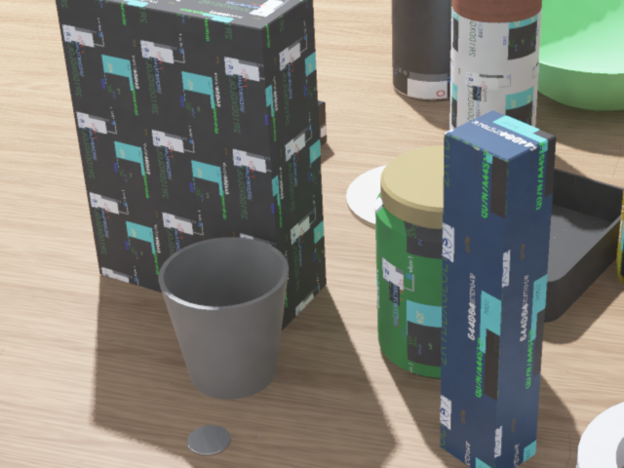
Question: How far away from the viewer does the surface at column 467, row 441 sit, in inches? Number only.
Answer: 27.3

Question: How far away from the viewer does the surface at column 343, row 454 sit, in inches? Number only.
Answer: 28.2

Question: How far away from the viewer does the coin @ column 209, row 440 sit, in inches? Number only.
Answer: 28.7

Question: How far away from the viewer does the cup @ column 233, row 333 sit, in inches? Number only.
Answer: 28.6

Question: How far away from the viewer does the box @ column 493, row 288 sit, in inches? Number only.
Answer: 24.6

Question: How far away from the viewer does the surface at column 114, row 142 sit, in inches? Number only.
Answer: 32.1

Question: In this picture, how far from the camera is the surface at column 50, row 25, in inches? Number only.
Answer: 50.9

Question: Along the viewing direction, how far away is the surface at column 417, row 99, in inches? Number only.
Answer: 43.4

